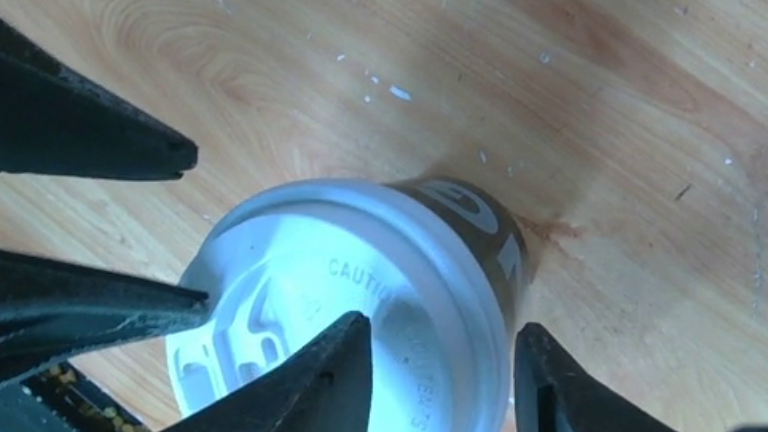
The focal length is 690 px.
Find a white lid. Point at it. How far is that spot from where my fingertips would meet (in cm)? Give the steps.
Where the fingertips would meet: at (440, 329), depth ≈ 14.9 cm
White lid: at (332, 249), depth ≈ 14.7 cm
Ahead = object depth - fingertip depth = 14.7 - 14.9 = -0.2 cm
Right of the fingertips ≈ -2.3 cm
Down from the fingertips ≈ -1.7 cm
Distance = √(ahead² + right² + down²) = √((-0.2)² + (-2.3)² + (-1.7)²) = 2.9 cm
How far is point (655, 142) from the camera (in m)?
0.227
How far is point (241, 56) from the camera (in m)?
0.265
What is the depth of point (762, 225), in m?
0.223
